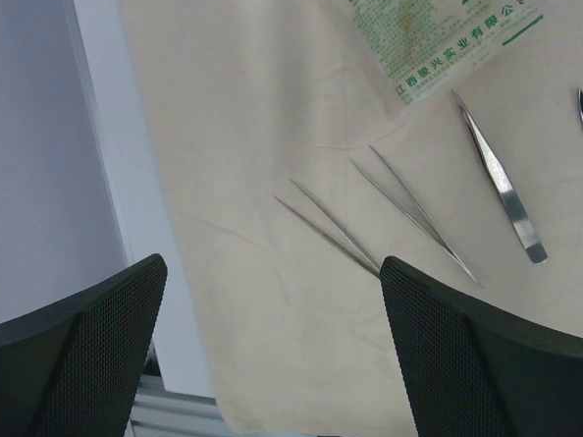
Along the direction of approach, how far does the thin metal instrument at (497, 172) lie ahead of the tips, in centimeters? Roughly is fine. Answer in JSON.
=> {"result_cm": 9}
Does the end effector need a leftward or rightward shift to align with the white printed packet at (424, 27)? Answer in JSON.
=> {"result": "right"}
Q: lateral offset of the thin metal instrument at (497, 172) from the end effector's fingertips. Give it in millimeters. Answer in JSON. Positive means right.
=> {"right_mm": 143}
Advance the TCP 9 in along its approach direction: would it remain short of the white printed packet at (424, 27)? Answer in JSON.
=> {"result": false}
